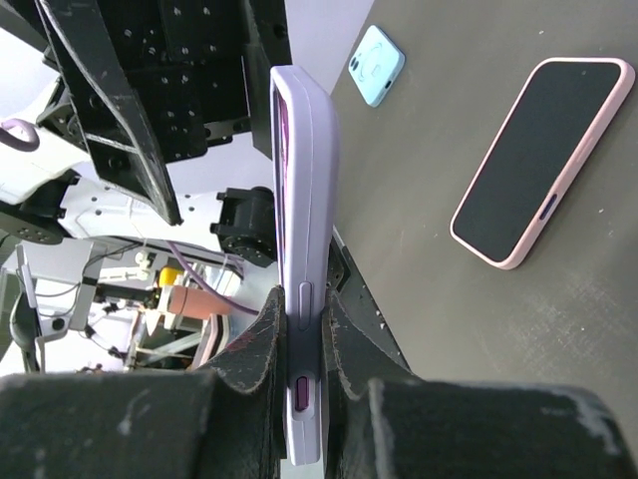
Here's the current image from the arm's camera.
<question>Tell me if pixel (555,352) is farther away than pixel (346,220).</question>
<answer>No</answer>
<question>Tell me how far into the scene pixel (451,192) sits, measured from the camera.</question>
<answer>360 millimeters</answer>
<question>How far does pixel (506,311) lie from the point of view of this shot?</question>
<answer>277 millimeters</answer>
<question>Who's farther from the camera here, pixel (568,364) or pixel (206,427)?</question>
<answer>Pixel (568,364)</answer>
